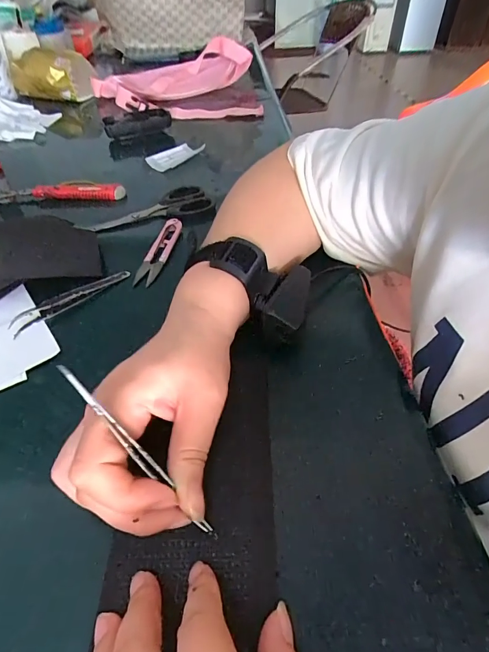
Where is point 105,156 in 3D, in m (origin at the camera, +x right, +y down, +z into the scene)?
(-0.226, -0.275, 0.607)

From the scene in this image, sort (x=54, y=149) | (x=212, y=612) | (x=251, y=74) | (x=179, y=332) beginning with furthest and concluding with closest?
(x=251, y=74) > (x=54, y=149) > (x=179, y=332) > (x=212, y=612)

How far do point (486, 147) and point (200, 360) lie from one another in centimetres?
20.2

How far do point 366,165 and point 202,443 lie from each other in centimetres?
23.9

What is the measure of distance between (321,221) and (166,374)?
0.198 metres

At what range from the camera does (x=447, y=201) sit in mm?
229

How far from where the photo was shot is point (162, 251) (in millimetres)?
395

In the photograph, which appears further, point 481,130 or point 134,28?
point 134,28

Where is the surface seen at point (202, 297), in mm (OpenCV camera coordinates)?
(-29, -20, 255)

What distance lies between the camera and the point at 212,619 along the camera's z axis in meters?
0.144

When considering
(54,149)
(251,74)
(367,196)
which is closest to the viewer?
(367,196)

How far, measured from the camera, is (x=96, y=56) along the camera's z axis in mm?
962

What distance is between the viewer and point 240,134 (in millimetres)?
748

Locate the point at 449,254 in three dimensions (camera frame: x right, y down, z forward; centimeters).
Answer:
(12.8, -4.5, 23.3)

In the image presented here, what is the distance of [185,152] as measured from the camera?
1.816ft

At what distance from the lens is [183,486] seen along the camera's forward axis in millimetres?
187

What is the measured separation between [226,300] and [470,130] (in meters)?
0.179

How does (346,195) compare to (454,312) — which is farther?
(346,195)

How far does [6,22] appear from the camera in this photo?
0.851 meters

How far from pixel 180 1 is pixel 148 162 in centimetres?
62.5

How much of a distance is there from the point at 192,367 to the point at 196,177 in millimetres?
459

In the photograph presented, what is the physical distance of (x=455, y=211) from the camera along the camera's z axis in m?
0.227

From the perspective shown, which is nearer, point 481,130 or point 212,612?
point 212,612
